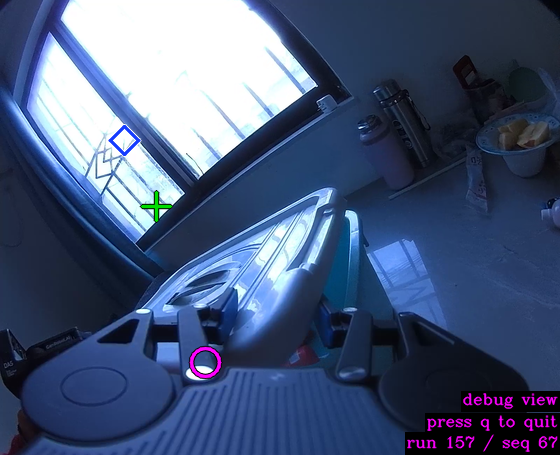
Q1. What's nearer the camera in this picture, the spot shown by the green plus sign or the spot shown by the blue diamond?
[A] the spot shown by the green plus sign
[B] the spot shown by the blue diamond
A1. B

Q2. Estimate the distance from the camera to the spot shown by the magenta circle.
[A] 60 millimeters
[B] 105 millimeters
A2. A

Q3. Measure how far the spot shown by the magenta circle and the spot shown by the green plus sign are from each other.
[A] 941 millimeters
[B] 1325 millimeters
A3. B

